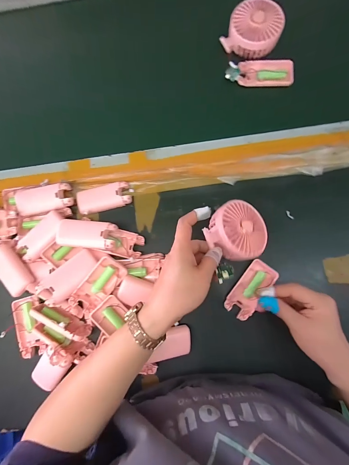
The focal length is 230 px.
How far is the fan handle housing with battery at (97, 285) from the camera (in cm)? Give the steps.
Opposite edges: (113, 258), (72, 309)
True size ≈ 10.1 cm
Size in pixels = sqrt((113 - 72)^2 + (309 - 258)^2) = 65 px
Distance = focal length * true size / size in pixels = 230 * 10.1 / 65 = 35.7 cm
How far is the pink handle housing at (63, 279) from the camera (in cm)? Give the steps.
Opposite edges: (42, 298), (95, 258)
True size ≈ 10.3 cm
Size in pixels = sqrt((95 - 42)^2 + (298 - 258)^2) = 66 px
Distance = focal length * true size / size in pixels = 230 * 10.3 / 66 = 35.9 cm
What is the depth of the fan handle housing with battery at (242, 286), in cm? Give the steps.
Opposite edges: (273, 269), (237, 318)
True size ≈ 9.8 cm
Size in pixels = sqrt((273 - 237)^2 + (318 - 269)^2) = 61 px
Distance = focal length * true size / size in pixels = 230 * 9.8 / 61 = 37.0 cm
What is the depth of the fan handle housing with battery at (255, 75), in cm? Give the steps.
Opposite edges: (225, 73), (294, 73)
True size ≈ 12.3 cm
Size in pixels = 294 - 225 = 69 px
Distance = focal length * true size / size in pixels = 230 * 12.3 / 69 = 41.0 cm
